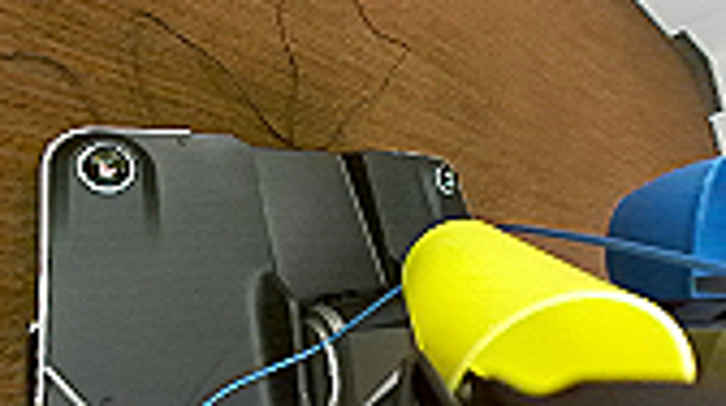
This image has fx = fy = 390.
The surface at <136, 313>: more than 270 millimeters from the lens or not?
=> Yes.
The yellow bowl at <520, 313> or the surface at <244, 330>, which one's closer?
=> Going with the yellow bowl at <520, 313>.
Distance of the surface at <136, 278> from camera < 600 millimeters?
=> Yes.
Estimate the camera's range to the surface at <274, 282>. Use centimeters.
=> Roughly 46.6 centimeters from the viewpoint.
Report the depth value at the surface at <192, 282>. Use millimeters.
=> Looks like 430 millimeters.
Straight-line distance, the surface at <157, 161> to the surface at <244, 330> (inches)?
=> ~8.6 inches
